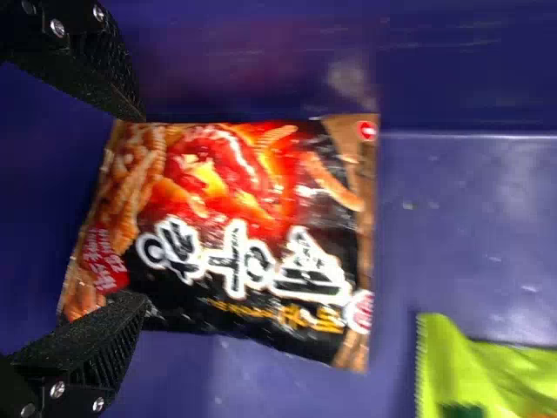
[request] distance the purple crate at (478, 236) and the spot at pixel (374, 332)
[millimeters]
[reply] 94
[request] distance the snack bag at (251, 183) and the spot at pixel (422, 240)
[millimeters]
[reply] 122
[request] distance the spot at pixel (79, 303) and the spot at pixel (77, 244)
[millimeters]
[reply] 42
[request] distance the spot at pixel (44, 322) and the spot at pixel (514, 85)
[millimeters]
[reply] 340
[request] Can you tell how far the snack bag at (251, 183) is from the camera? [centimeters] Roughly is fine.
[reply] 22
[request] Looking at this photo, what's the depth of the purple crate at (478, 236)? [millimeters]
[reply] 227
